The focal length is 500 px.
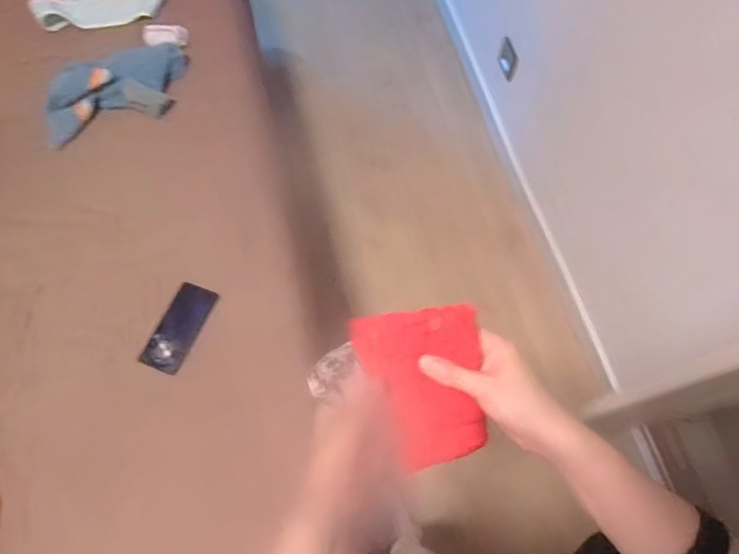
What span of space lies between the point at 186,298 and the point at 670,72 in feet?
3.044

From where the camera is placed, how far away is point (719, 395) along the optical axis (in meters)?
1.015

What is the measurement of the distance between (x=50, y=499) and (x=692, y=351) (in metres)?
1.238

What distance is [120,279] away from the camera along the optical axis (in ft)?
3.132

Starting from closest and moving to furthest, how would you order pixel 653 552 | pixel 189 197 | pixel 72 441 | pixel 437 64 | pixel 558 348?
pixel 653 552, pixel 72 441, pixel 189 197, pixel 558 348, pixel 437 64

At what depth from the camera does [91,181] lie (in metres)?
1.027

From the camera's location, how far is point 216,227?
100.2 centimetres

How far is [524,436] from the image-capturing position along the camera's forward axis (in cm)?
38.7

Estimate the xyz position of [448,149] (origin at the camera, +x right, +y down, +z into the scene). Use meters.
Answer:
(0.248, -0.399, 1.573)

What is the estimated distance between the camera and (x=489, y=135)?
5.166 feet

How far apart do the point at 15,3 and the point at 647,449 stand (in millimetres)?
1850

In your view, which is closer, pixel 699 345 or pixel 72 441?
pixel 72 441

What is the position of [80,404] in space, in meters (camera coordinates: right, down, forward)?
(-0.498, 0.219, 0.863)

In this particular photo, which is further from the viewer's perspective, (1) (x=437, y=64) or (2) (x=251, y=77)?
(1) (x=437, y=64)

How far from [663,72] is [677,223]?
0.302m

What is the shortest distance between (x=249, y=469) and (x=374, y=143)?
3.421 feet

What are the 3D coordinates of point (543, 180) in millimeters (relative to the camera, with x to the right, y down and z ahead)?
(470, -261, 1355)

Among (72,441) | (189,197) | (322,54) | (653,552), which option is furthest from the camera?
(322,54)

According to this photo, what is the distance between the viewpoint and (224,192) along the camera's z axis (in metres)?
1.027

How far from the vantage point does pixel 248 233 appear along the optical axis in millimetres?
990

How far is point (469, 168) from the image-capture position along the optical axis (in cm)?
152.7

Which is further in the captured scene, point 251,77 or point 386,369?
point 251,77

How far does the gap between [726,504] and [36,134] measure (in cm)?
163.9
